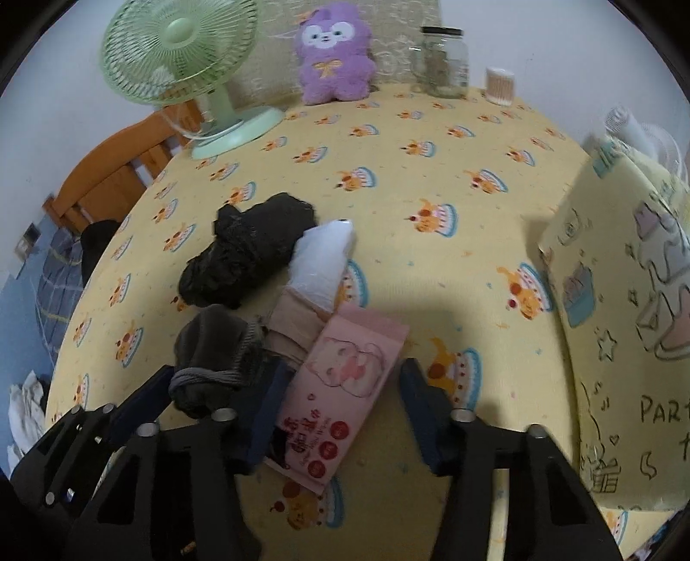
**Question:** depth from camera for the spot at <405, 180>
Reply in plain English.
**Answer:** The distance between the lens and the spot at <405, 180> is 20.7 cm.

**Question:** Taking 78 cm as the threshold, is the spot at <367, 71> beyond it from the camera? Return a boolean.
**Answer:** false

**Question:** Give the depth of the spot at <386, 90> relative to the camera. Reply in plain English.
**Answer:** Measured from the camera, the spot at <386, 90> is 38.6 cm away.

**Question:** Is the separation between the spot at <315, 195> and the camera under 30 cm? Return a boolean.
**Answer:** true

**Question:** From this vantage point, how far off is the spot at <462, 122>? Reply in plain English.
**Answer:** The distance from the camera to the spot at <462, 122> is 27.1 cm.

